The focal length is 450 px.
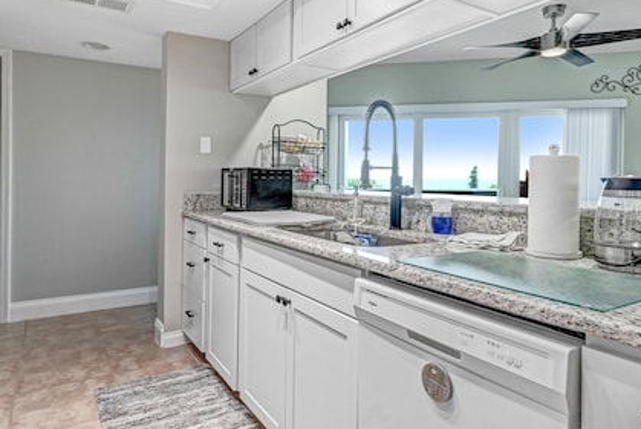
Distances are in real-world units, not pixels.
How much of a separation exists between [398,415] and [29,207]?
3607 millimetres

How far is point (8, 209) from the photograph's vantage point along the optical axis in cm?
352

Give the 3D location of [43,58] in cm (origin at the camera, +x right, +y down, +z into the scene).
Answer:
(-226, -127, 358)

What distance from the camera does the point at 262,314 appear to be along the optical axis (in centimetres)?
195

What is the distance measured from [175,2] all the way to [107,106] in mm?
1691

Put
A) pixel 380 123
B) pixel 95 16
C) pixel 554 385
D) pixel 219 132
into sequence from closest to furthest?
pixel 554 385
pixel 95 16
pixel 219 132
pixel 380 123

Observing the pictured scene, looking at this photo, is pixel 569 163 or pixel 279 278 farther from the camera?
pixel 279 278

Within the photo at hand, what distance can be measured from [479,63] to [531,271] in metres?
4.61

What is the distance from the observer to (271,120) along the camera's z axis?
3.51 meters

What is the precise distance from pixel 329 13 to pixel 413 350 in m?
1.64

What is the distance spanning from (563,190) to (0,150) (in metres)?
3.90

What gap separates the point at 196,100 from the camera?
3.16m

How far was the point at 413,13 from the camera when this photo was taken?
5.51 feet

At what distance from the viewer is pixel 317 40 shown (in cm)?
222

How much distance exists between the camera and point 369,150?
7.32 ft

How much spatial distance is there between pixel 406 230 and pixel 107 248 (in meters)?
3.01

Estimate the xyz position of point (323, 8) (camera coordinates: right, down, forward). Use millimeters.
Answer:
(14, -1014, 2158)

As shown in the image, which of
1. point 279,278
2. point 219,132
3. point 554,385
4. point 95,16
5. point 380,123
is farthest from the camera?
point 380,123

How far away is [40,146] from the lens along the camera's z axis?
364 cm

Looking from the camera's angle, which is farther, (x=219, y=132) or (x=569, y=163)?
(x=219, y=132)

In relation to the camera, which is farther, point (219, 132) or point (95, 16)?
point (219, 132)

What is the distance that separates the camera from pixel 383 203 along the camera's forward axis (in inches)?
87.2

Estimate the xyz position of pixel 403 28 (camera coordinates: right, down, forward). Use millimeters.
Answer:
(347, -785, 1853)
